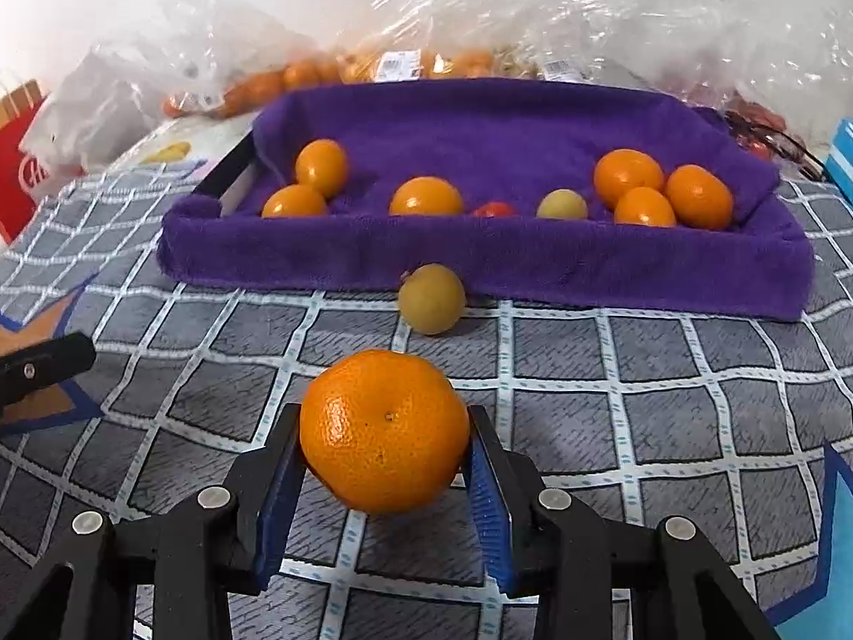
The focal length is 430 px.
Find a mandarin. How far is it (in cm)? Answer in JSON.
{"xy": [382, 422], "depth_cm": 9.7}
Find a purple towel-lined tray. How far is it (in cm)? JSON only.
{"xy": [510, 143], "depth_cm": 28.1}
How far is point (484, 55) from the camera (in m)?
0.370
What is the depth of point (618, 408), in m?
0.136
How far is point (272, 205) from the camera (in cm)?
20.7
